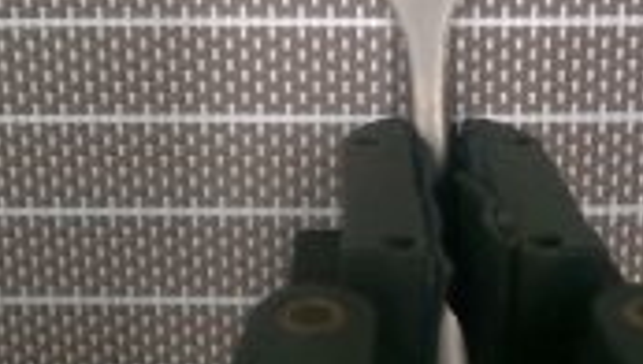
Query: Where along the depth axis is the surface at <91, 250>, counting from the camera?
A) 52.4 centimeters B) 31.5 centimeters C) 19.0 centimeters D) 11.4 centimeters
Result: D)
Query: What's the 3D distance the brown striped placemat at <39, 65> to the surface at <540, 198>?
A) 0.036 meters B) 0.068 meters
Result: B)
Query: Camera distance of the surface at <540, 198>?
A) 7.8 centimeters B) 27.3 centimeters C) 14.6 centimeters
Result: A)
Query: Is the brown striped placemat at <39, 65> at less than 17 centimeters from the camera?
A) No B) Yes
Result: B)
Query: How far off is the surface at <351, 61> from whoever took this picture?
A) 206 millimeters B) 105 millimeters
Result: B)
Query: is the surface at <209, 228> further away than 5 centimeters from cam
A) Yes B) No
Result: A)
